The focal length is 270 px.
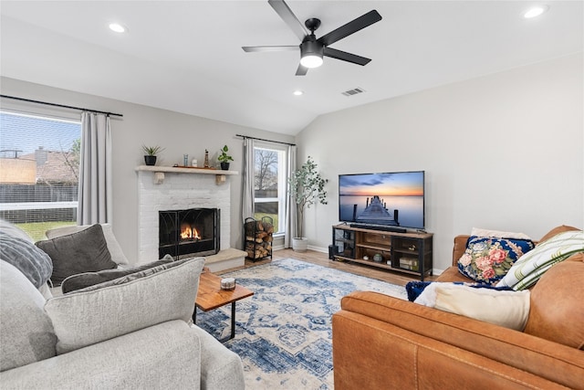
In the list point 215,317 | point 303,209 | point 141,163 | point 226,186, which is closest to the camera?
point 215,317

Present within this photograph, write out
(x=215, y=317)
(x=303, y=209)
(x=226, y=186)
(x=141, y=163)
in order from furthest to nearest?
1. (x=303, y=209)
2. (x=226, y=186)
3. (x=141, y=163)
4. (x=215, y=317)

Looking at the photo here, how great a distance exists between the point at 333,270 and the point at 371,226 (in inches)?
38.2

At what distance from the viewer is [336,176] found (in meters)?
5.30

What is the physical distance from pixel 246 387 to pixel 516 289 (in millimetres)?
1661

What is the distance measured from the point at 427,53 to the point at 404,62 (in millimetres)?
274

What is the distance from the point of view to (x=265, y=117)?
5.06 m

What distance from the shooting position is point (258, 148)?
5.47 m

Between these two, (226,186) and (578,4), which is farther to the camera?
(226,186)

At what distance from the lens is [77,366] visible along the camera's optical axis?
2.64 feet

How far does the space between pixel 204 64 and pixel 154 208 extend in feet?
6.92

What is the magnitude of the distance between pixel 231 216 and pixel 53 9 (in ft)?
11.2

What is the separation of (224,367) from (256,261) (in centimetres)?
372

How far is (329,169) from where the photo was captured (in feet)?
17.8

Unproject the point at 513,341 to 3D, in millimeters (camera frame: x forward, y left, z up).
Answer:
(820, -662, -437)

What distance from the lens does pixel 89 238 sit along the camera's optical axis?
90.2 inches

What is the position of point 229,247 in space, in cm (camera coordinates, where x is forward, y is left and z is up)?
(479, 109, -91)

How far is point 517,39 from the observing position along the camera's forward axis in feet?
9.09

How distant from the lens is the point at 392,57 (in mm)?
3133

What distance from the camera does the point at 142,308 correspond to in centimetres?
97

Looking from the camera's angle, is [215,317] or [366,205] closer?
[215,317]

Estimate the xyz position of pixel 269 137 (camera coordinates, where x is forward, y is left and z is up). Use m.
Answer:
(5.54, 0.45, 1.16)

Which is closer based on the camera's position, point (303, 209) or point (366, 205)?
point (366, 205)
